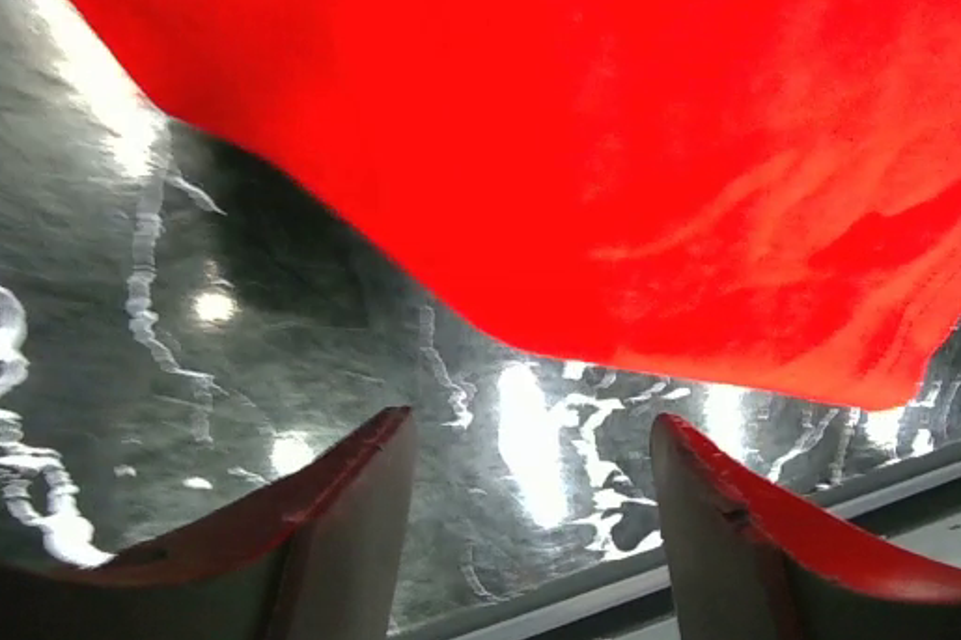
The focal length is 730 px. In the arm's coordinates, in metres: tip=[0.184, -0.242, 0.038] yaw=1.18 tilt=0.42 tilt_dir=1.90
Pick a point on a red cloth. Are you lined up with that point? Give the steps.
Red cloth: pixel (728, 135)
Where the gripper would land: (495, 356)
Offset right in the image ≈ 0.051 m
Offset up in the image ≈ 0.050 m
Image right, in the arm's axes = (cos(yaw), sin(yaw)) = (cos(1.18), sin(1.18)) = (0.381, 0.925)
Image up, in the arm's axes = (-sin(yaw), cos(yaw)) = (-0.925, 0.381)
Move = offset right * image right + offset up * image up = 0.051 * (0.381, 0.925) + 0.050 * (-0.925, 0.381) = (-0.027, 0.066) m
New position = tip + move = (0.184, -0.242) + (-0.027, 0.066) = (0.157, -0.176) m
Distance to move = sqrt((-0.027)^2 + 0.066^2) = 0.071 m
Lined up (within 0.02 m)? 0.071 >= 0.02, so no
